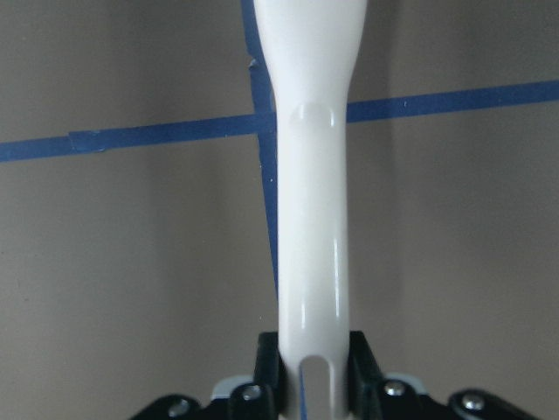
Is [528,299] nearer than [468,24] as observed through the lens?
No

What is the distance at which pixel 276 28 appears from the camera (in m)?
0.13

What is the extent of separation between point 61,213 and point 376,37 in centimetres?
18.9

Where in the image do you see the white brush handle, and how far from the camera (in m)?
[309, 220], 0.129 m

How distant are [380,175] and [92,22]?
16.1 cm

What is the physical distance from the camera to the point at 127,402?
0.846ft

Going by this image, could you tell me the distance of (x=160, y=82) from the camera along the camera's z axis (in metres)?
0.20

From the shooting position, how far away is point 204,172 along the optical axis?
21.4 centimetres

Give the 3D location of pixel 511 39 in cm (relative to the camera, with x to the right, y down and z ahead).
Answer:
(10.9, -8.1, 19.4)

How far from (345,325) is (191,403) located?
54mm

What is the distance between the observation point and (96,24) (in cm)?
19.3

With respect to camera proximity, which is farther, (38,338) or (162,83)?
(38,338)

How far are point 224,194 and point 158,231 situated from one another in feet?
0.14

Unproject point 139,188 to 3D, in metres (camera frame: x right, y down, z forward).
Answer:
(-0.078, -0.010, 0.217)

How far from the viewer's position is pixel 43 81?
0.660 ft

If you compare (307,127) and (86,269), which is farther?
(86,269)

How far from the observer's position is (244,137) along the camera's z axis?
20.8cm

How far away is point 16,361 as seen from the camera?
0.821 ft
